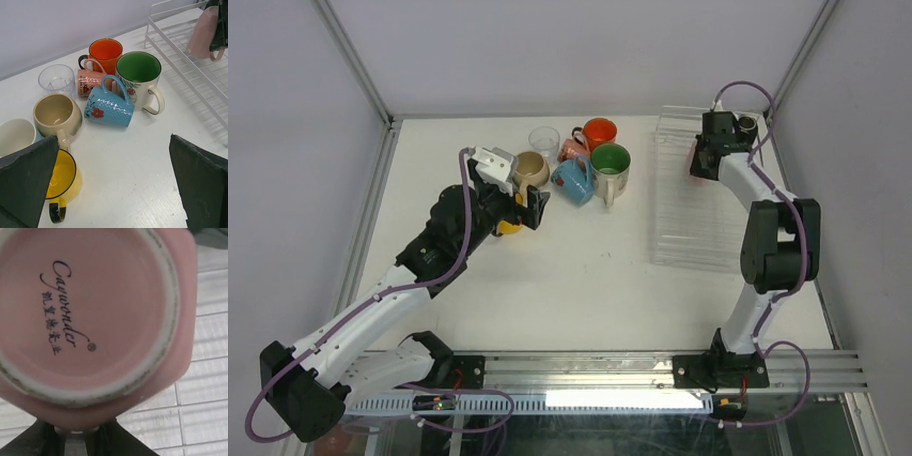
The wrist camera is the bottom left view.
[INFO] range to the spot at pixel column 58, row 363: 8.7 cm
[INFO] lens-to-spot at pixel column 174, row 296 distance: 9.0 cm
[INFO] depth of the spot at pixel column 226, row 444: 24.1 cm
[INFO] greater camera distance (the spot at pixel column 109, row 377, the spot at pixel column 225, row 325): The spot at pixel column 225, row 325
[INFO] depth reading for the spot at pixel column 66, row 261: 8.9 cm
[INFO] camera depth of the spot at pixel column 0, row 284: 8.6 cm
